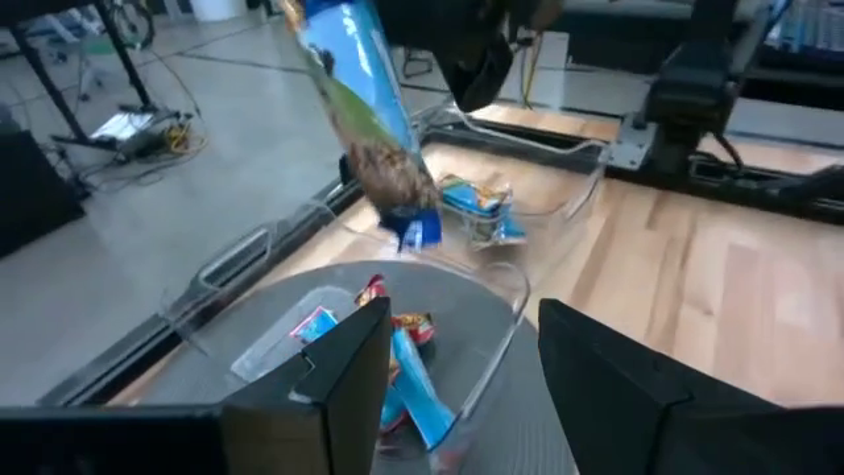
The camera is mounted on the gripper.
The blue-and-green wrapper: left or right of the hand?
Left
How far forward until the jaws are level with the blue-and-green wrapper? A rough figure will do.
8 cm
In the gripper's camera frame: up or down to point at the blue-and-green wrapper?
Up
